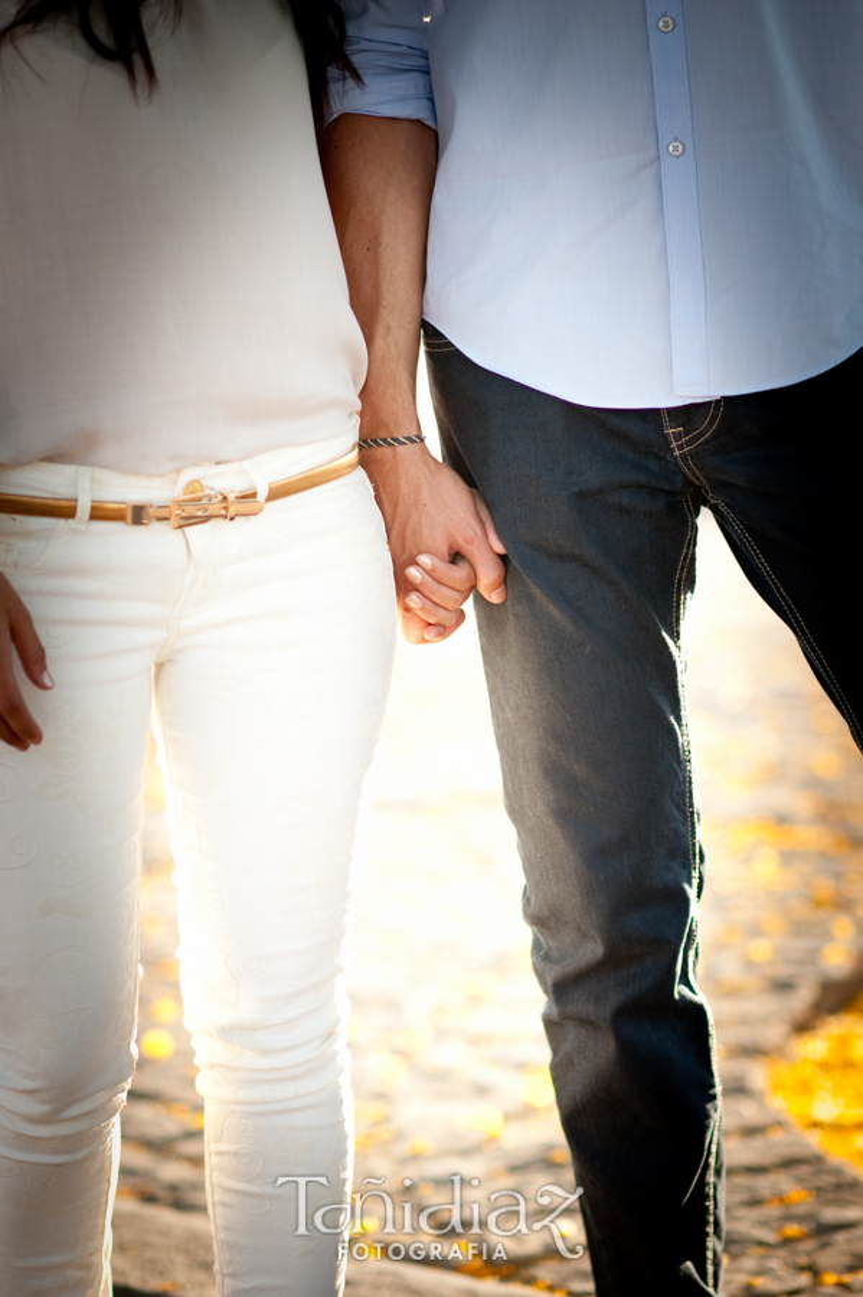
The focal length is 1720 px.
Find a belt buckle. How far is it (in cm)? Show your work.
Position in the image: (209, 507)
Endpoints: (169, 512), (262, 503)
Size in the image = sqrt((262 - 169)**2 + (512 - 503)**2) = 93 px
Physical size ~ 7.8 cm
Depth = focal length * physical size / size in the image = 1720 * 7.8 / 93 = 144.3 cm
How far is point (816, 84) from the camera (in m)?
1.58
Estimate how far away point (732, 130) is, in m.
1.57
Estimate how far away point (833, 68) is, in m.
1.57
